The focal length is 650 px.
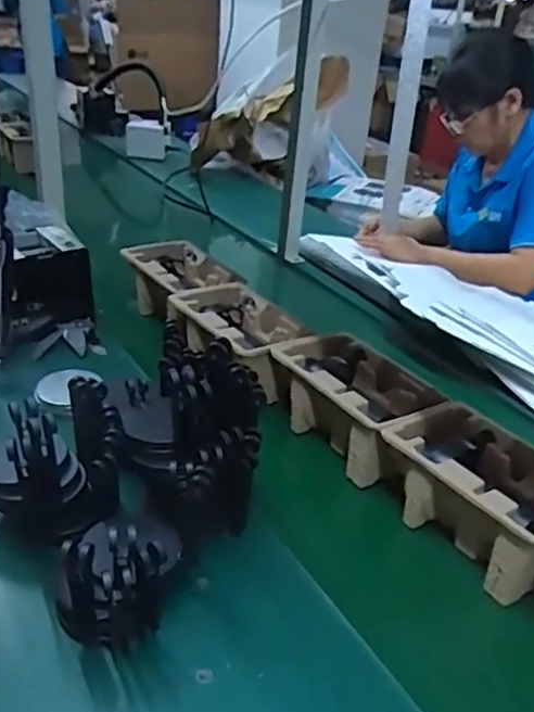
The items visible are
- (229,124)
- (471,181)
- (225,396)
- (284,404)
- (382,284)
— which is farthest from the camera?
(229,124)

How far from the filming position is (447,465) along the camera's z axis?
28.42 inches

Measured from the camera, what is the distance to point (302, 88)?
1516 mm

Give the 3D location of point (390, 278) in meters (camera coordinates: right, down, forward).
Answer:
(0.256, -0.159, 1.367)

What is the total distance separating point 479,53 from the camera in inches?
57.92

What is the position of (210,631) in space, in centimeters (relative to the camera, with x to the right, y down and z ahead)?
(-5.6, 27.0, 61.1)

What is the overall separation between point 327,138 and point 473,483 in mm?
2256

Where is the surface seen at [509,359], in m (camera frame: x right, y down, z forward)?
(0.407, 0.008, 1.091)

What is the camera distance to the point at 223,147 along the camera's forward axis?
231.4cm

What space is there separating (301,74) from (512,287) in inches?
26.51

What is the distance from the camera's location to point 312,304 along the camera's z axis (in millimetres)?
1595

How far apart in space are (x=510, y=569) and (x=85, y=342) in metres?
0.743

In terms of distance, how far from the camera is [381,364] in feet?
3.028

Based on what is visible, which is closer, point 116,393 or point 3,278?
point 116,393

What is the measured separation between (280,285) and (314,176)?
39.14 inches

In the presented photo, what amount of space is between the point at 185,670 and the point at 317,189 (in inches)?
84.21

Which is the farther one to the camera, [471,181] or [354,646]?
[471,181]

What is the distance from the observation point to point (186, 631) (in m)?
0.605

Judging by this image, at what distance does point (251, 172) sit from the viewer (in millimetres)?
2382

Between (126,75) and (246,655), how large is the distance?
2.559 metres

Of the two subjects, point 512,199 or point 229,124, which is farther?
point 229,124

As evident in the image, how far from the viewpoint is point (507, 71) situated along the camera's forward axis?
1.462 metres

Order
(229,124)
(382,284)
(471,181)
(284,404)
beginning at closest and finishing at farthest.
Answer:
(284,404)
(382,284)
(471,181)
(229,124)
